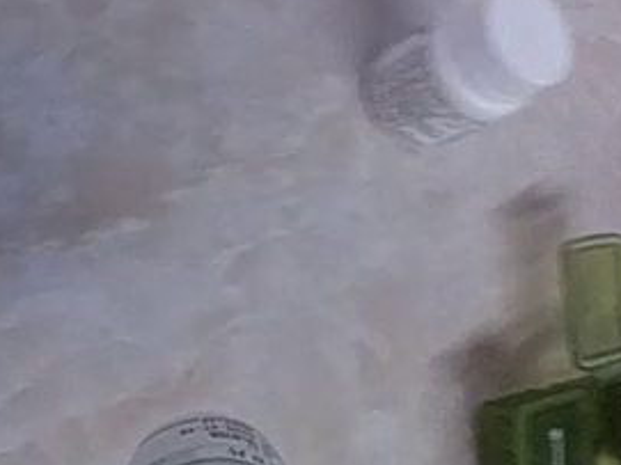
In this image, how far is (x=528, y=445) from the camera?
0.219 m

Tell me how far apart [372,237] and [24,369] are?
0.105 metres

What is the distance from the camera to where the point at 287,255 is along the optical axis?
8.84 inches

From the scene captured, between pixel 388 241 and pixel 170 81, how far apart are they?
0.079 metres

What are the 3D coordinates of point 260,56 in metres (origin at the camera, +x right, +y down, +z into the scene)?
(-0.014, -0.051, 0.230)

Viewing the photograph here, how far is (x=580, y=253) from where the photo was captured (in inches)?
9.51

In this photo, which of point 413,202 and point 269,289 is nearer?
point 269,289

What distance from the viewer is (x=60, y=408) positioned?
7.57 inches

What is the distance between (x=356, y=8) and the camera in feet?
0.808

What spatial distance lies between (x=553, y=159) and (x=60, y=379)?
0.177m

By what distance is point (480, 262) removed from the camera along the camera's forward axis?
252mm

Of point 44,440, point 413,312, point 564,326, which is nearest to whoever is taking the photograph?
point 44,440

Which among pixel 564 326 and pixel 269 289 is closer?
pixel 269 289

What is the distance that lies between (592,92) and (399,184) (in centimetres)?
9.6

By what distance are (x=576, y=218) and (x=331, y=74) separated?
0.336 feet

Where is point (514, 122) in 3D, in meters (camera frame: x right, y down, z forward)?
(0.069, -0.036, 0.267)

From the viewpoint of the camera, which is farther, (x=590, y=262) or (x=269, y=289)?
(x=590, y=262)

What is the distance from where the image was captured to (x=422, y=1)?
258mm

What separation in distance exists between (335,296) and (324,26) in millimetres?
81

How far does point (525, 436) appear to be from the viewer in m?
0.219

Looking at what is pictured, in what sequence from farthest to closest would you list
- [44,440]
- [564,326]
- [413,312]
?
[564,326] > [413,312] > [44,440]

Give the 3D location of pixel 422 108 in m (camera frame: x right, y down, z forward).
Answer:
(0.031, -0.034, 0.221)

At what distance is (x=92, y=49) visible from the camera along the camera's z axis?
0.685 ft
